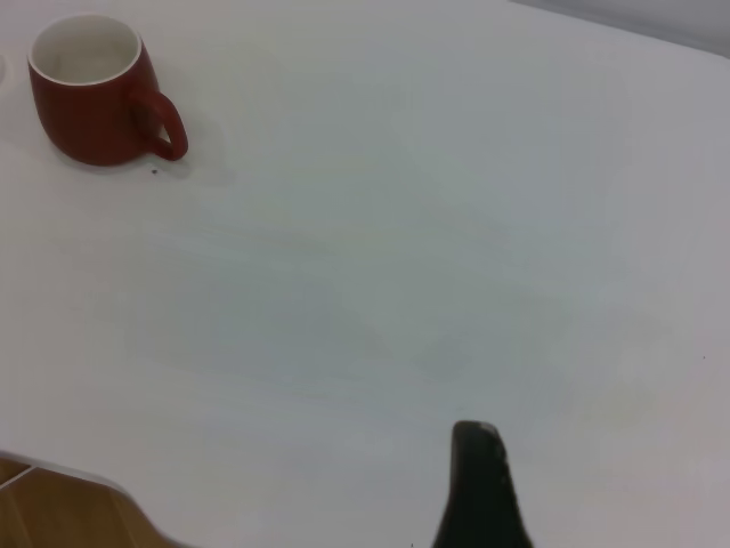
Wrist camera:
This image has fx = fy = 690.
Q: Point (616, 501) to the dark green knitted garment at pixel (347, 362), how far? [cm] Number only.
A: Dark green knitted garment not visible.
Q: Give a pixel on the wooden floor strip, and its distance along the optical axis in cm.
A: (58, 513), 118.8 centimetres
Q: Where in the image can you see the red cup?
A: (84, 96)
